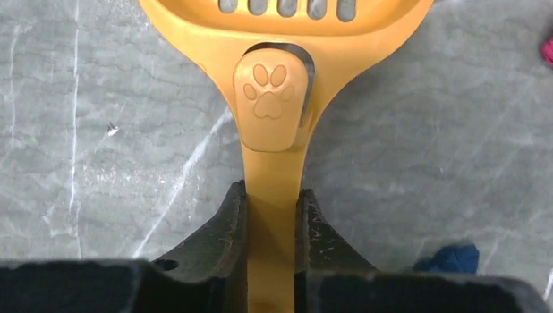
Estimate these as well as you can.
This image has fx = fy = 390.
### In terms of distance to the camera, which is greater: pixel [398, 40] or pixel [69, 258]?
Probably pixel [69, 258].

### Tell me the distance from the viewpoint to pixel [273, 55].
Roughly 10.4 cm from the viewpoint.

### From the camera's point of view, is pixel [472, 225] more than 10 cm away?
Yes

